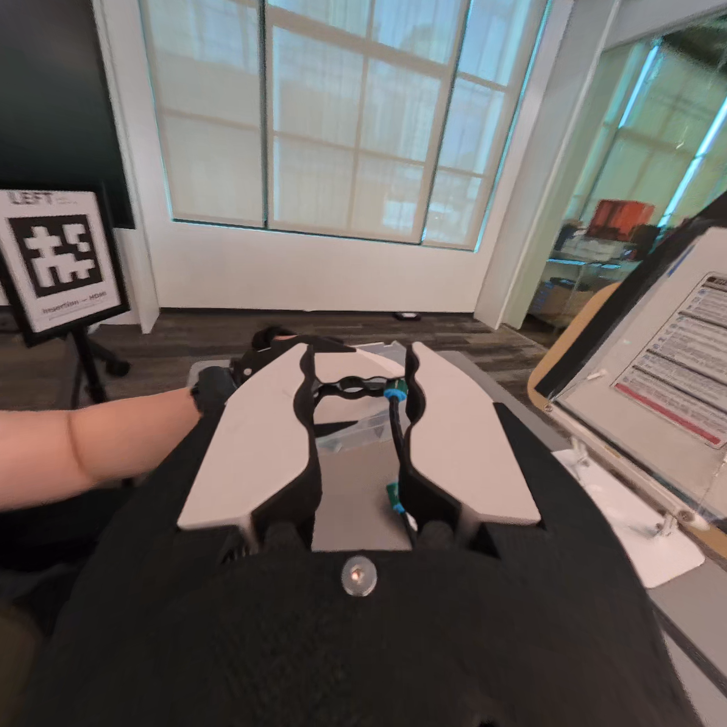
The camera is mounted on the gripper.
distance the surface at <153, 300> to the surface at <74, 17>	1.85 metres.
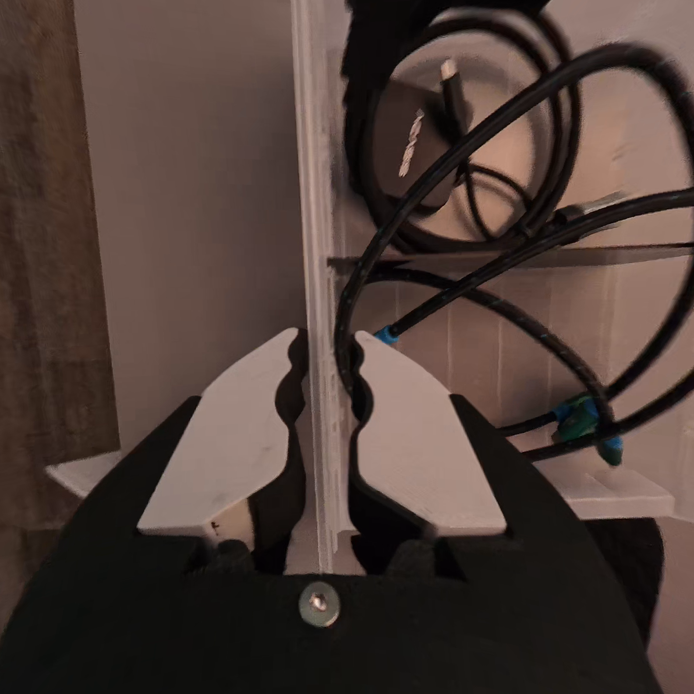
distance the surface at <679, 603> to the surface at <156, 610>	0.40 metres.
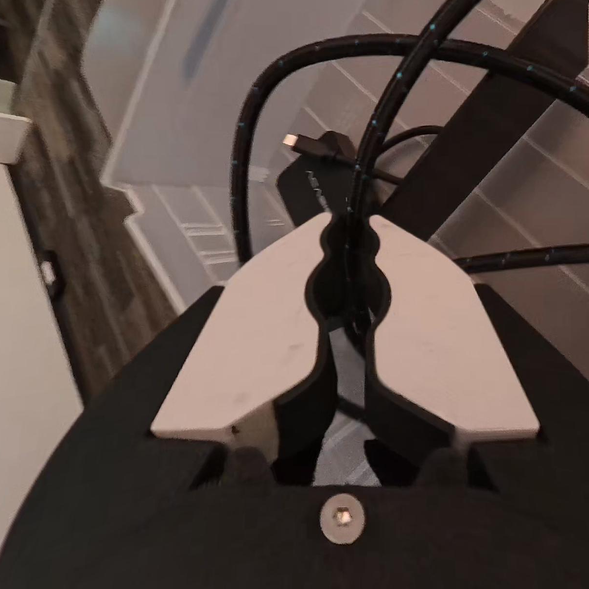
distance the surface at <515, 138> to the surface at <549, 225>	0.04 metres.
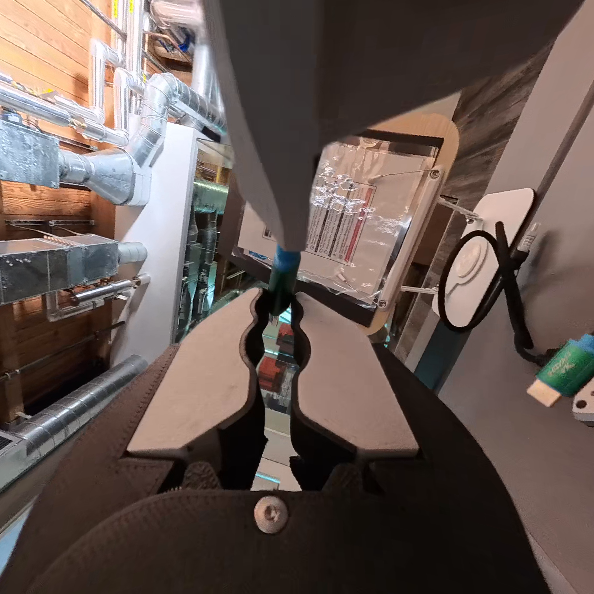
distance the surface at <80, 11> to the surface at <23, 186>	1.53 metres.
